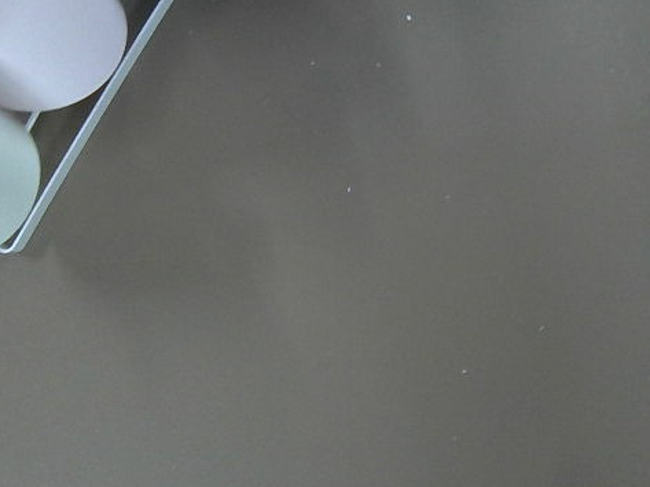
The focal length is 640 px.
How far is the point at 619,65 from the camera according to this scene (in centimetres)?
38.5

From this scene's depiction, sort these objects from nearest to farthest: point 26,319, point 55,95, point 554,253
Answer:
1. point 55,95
2. point 26,319
3. point 554,253

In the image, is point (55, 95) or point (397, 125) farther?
point (397, 125)

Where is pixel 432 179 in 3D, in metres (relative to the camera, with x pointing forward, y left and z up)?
(0.376, -0.064, 0.038)

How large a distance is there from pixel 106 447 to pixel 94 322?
6.9 cm

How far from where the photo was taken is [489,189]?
14.92 inches

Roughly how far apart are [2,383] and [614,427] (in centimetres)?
35.5

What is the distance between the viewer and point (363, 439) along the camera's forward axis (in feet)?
1.23

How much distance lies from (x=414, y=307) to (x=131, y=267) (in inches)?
6.42

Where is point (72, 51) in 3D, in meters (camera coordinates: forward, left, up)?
(0.259, 0.101, 0.077)

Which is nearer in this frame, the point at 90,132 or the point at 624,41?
the point at 90,132

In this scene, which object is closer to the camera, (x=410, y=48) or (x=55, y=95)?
(x=55, y=95)

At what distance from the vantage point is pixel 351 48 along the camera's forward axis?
37.2 cm

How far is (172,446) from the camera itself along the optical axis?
36.6cm

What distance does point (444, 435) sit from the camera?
0.38 m

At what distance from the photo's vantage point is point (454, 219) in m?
0.38

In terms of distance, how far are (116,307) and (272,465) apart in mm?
126

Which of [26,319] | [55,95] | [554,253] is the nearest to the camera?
[55,95]

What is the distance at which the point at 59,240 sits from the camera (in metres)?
0.36

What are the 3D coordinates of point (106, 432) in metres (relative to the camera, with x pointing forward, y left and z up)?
(0.363, 0.120, -0.104)

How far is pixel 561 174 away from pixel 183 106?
22.8cm

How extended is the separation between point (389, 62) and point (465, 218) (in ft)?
0.34

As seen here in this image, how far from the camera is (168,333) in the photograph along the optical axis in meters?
0.36
